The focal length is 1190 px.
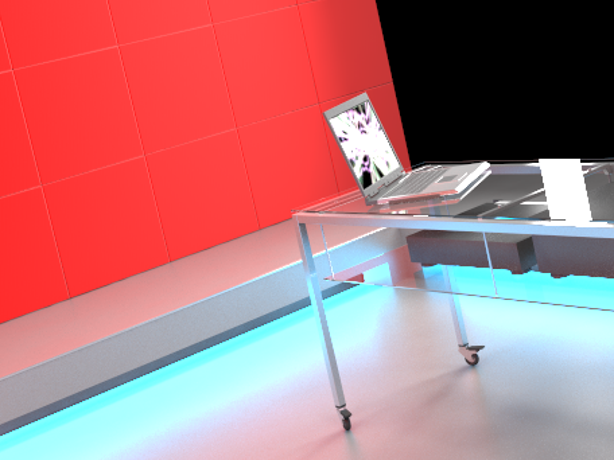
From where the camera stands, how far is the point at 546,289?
292 cm

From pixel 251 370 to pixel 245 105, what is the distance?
162 centimetres

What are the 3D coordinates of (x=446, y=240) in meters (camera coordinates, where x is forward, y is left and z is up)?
(3.26, -0.38, -0.03)

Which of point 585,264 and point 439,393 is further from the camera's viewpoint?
point 439,393

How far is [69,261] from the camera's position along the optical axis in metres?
5.15

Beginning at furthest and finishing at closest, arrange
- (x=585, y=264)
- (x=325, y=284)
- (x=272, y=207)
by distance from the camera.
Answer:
(x=272, y=207)
(x=325, y=284)
(x=585, y=264)

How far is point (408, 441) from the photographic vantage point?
3.47 m

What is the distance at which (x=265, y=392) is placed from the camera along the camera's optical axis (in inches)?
165

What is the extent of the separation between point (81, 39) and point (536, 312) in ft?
7.44

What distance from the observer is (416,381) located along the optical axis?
394 cm

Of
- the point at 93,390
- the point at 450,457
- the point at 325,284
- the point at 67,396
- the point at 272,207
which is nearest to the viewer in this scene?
the point at 450,457

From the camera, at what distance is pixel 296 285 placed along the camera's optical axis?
192 inches

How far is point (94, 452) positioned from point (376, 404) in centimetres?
94

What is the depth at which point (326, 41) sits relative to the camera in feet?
19.4

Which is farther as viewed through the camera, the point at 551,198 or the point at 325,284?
the point at 325,284

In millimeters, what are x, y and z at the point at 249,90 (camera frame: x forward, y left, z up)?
(5646, 272, 662)

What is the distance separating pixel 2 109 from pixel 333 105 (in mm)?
1713

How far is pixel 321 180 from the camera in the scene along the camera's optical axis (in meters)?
5.91

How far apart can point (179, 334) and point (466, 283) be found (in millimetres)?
1700

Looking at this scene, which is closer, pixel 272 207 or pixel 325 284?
pixel 325 284

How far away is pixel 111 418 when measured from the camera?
4279mm

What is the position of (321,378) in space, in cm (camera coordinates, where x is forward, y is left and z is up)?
(418, -5, -51)

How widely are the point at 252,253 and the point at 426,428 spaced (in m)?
1.85
